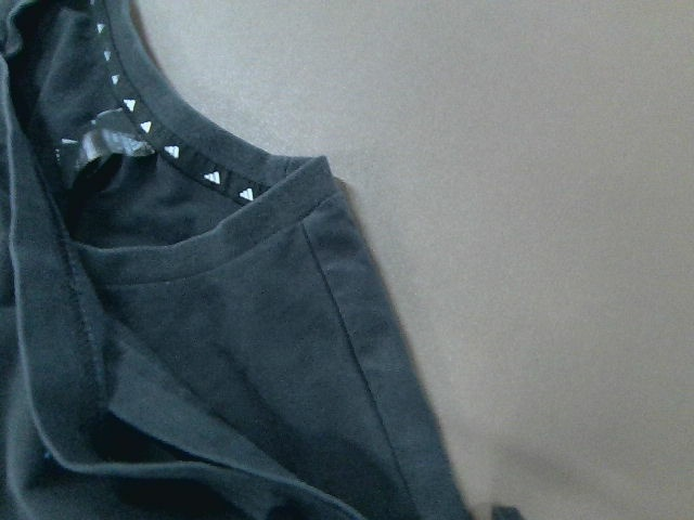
* **the spot at (205, 290) distance to camera:** 0.184 m
* **nearest to cam (the spot at (198, 153)|the spot at (593, 365)):** The spot at (593, 365)
* **the spot at (236, 401) distance to camera:** 0.172 m
